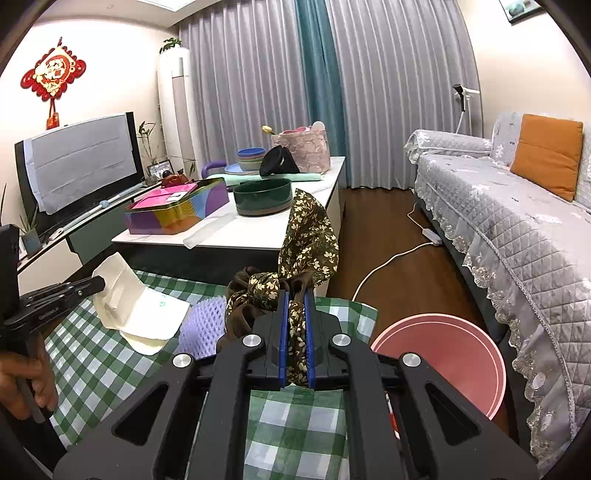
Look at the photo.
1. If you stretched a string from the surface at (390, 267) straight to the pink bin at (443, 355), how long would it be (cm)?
Around 63 centimeters.
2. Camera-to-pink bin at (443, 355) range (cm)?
Around 34 centimeters.
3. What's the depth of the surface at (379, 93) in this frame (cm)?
Around 162 centimeters.
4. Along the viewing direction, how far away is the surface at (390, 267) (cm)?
Around 95 centimeters.
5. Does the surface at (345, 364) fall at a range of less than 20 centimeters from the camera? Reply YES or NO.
YES.
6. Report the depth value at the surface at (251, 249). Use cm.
Around 38 centimeters.
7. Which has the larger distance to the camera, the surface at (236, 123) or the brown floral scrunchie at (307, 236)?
The surface at (236, 123).
